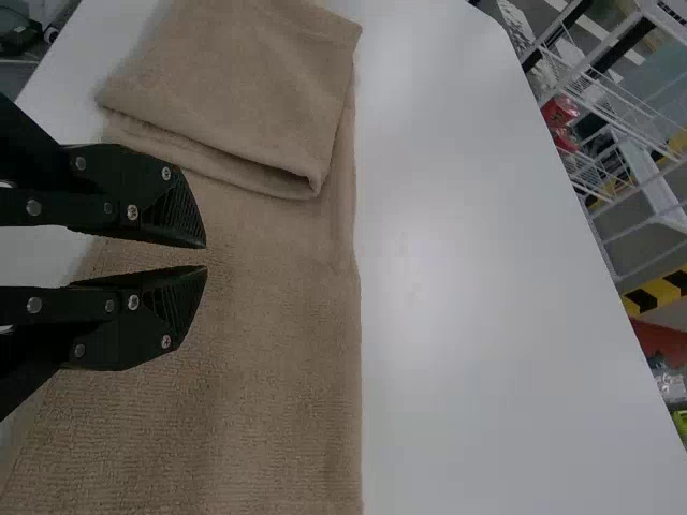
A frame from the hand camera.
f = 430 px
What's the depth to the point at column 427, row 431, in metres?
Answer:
Depth: 0.284 metres.
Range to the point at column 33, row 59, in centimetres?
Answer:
Roughly 121.8 centimetres.
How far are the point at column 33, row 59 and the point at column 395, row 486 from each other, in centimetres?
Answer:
About 152.4 centimetres, straight-line.
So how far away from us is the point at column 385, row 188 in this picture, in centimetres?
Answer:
The point at column 385, row 188 sits about 39.4 centimetres away.
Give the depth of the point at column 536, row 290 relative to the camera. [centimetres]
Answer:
About 42.3 centimetres from the camera.
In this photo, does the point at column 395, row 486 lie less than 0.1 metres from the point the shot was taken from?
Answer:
No.
